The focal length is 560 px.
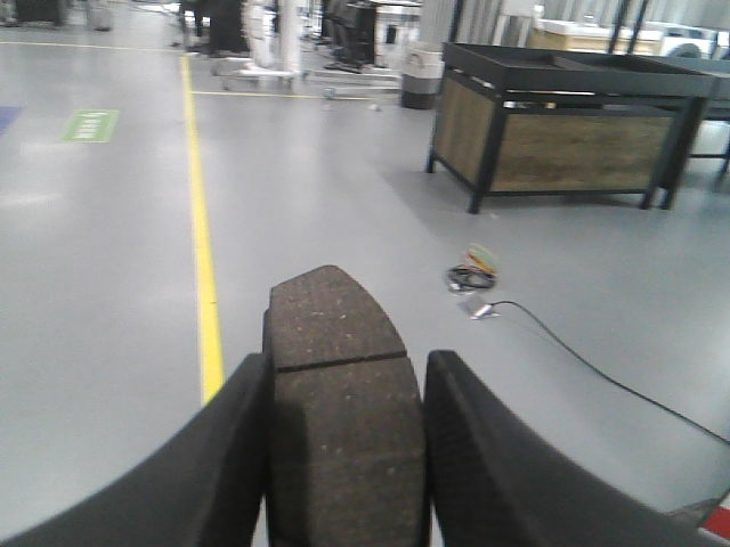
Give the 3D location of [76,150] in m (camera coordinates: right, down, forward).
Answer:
(-1.555, -0.554, 3.203)

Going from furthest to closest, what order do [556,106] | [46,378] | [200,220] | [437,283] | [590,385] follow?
[556,106], [200,220], [437,283], [590,385], [46,378]

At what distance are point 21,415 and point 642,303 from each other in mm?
2162

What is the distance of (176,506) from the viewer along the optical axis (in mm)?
69

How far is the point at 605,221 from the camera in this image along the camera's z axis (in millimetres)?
2984

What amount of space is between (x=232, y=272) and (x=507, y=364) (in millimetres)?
1054

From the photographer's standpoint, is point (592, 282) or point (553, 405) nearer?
point (553, 405)

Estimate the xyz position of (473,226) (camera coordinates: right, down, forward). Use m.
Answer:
(0.605, -0.111, 2.775)

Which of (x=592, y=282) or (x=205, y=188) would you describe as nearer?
(x=592, y=282)

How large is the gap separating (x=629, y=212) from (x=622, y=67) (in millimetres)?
787

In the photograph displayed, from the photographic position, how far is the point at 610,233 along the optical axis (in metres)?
2.850

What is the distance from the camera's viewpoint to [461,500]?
8.9 cm

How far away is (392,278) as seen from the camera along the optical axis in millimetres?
2238

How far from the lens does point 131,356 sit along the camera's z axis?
166.9 centimetres

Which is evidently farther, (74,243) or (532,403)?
(74,243)

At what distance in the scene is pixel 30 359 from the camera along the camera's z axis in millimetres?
1622

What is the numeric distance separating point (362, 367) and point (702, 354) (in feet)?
7.362

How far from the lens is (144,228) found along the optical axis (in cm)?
242.9

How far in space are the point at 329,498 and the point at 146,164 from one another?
3255 millimetres

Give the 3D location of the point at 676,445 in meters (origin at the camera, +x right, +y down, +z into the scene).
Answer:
(0.901, 0.545, 1.565)

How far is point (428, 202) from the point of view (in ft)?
9.852

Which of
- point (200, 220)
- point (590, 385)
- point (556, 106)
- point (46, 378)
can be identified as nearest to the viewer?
point (46, 378)

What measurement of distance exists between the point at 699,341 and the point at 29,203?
280.6 centimetres
